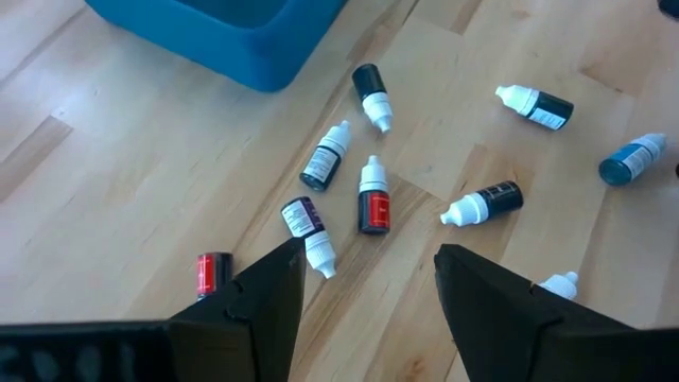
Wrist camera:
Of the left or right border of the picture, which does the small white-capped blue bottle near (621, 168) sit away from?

left

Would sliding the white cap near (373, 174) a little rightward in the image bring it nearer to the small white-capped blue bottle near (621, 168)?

yes

